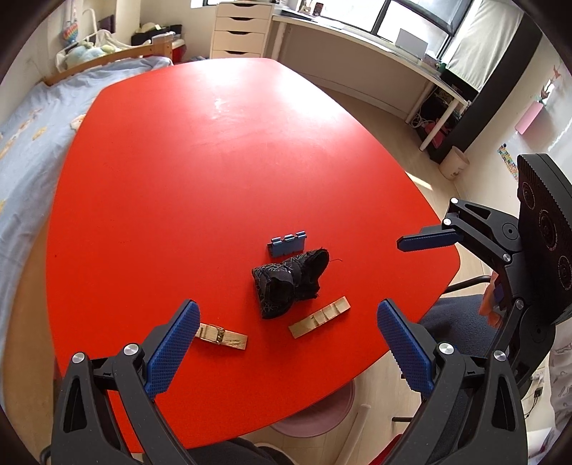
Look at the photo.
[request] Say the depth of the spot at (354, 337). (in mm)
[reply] 177 millimeters
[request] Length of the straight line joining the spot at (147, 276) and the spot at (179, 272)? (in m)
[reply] 0.031 meters
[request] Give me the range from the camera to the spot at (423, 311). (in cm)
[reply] 20.3 centimeters
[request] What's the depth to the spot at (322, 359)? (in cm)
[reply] 16.3 centimeters
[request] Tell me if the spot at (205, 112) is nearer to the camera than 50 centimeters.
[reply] yes
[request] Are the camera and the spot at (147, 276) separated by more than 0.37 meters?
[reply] no
